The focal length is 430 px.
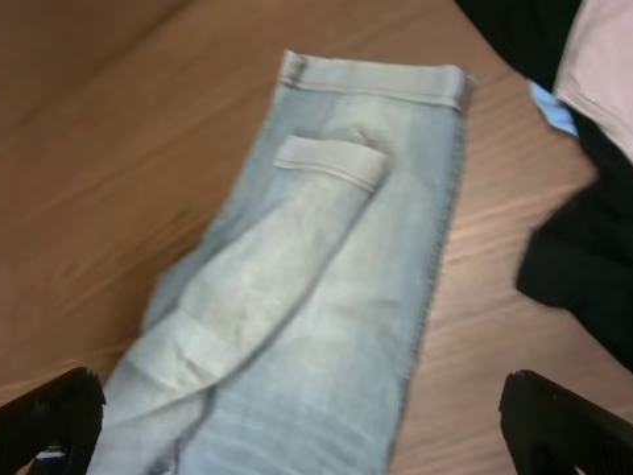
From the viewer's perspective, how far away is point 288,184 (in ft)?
1.324

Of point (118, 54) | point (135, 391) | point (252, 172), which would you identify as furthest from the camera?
point (118, 54)

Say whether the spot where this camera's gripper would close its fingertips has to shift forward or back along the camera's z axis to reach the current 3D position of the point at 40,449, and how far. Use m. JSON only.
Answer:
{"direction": "back", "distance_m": 0.021}

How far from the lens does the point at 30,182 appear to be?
0.596m

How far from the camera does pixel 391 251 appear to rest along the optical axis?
0.390 meters

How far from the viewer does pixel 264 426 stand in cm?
41.4

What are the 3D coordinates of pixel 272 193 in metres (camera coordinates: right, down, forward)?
(-0.043, -0.043, 0.414)

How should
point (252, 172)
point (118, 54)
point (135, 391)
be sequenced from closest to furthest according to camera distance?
point (135, 391) → point (252, 172) → point (118, 54)

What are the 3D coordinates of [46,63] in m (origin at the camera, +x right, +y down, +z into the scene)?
(-0.353, -0.227, 0.541)

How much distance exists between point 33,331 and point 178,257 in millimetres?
255

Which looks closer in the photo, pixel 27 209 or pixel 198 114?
pixel 198 114

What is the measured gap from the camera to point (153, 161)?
513 mm

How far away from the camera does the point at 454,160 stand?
0.379 metres

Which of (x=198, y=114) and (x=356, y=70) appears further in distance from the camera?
(x=198, y=114)

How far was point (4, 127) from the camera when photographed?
625 mm

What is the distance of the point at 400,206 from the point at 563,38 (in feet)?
0.598

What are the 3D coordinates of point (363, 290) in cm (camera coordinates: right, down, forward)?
(4.3, 4.9, 39.5)

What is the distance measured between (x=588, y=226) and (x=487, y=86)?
0.148 meters

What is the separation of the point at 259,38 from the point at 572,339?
1.390 ft

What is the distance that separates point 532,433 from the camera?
8.4 centimetres

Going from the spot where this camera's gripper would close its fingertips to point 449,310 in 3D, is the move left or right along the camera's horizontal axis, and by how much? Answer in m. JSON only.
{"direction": "right", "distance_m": 0.115}

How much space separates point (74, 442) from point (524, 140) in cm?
37.5

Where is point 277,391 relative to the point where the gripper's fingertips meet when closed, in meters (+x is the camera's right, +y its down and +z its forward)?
(-0.034, 0.115, 0.319)

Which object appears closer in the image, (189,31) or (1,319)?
(189,31)

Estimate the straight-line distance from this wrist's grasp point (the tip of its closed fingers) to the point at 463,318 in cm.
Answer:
29.6

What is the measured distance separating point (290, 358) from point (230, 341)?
0.064m

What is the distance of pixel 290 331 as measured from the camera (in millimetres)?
417
